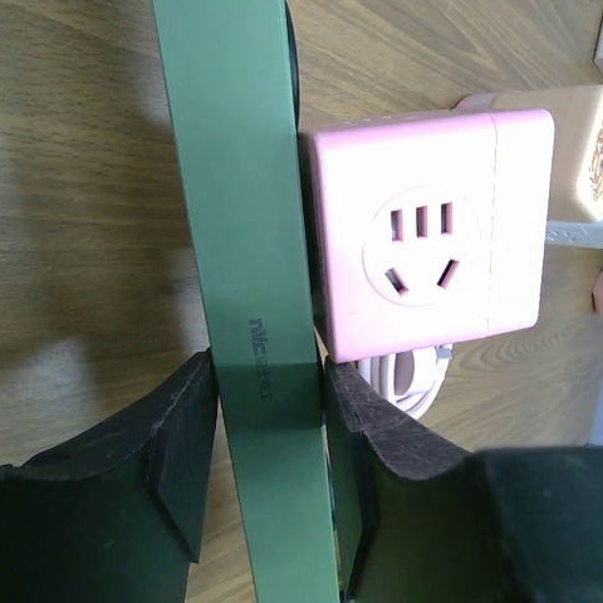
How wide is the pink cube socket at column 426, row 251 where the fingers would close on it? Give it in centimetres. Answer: 5.8 cm
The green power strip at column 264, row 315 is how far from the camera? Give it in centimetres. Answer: 12.5 cm
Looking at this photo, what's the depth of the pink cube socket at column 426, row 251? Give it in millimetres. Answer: 121 mm
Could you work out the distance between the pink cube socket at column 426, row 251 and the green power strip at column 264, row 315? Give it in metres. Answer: 0.043 m
